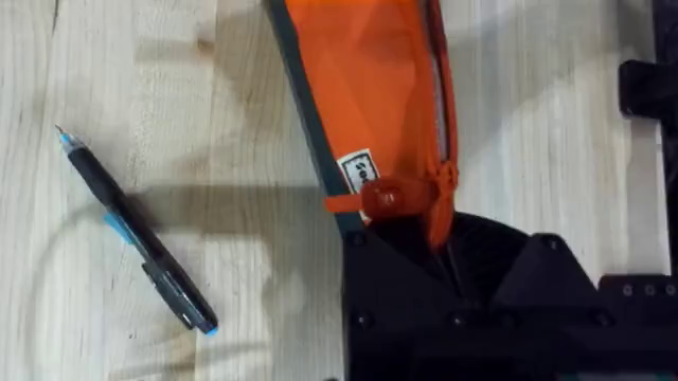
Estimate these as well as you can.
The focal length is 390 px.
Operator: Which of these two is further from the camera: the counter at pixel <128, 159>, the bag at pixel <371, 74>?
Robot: counter
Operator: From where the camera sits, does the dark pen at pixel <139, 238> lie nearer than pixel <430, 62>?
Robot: nope
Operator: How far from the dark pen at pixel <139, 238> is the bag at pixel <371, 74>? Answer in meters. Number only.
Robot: 0.157
